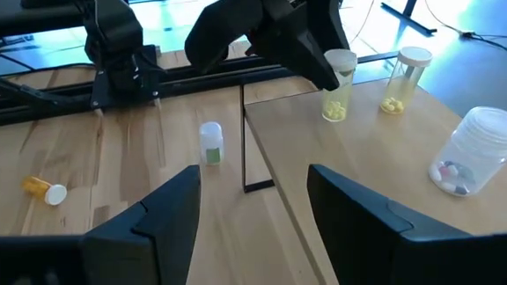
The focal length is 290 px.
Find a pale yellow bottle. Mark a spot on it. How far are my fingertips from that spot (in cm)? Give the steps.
Where the fingertips would meet: pixel (259, 175), depth ≈ 10.9 cm
Pale yellow bottle: pixel (341, 57), depth ≈ 23.4 cm
Ahead = object depth - fingertip depth = 23.4 - 10.9 = 12.5 cm
Right of the fingertips ≈ 7.9 cm
Down from the fingertips ≈ -7.5 cm
Distance = √(ahead² + right² + down²) = √(12.5² + 7.9² + (-7.5)²) = 16.6 cm
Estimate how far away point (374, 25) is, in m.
2.733
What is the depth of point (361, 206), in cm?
7.1
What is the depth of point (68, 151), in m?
0.454
